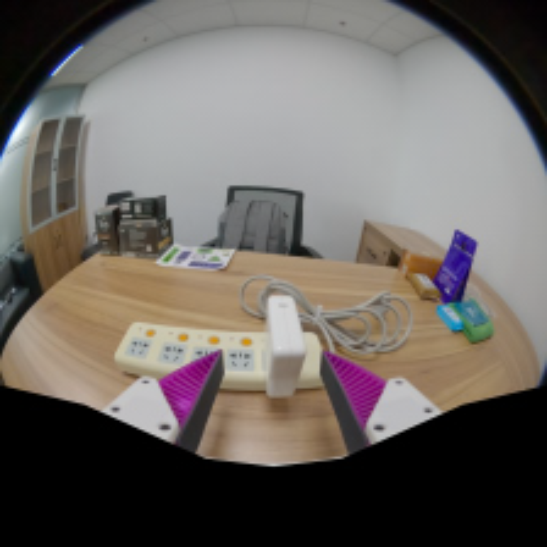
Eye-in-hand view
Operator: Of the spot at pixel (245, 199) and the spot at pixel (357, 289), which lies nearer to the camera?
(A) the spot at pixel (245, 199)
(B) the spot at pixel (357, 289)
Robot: B
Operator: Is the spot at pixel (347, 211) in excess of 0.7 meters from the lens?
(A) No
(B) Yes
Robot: B
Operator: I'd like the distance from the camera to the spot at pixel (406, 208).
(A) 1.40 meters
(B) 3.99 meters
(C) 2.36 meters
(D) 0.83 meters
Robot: A
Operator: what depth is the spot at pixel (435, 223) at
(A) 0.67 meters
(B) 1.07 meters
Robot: B
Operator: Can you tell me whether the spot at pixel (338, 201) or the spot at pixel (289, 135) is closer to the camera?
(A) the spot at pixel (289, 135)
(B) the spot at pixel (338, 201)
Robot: A
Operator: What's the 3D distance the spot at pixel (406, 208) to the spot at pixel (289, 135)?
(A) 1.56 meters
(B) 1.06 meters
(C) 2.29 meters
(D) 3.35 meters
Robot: B
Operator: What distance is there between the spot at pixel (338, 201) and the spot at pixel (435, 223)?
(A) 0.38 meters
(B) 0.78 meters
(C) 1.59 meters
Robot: B
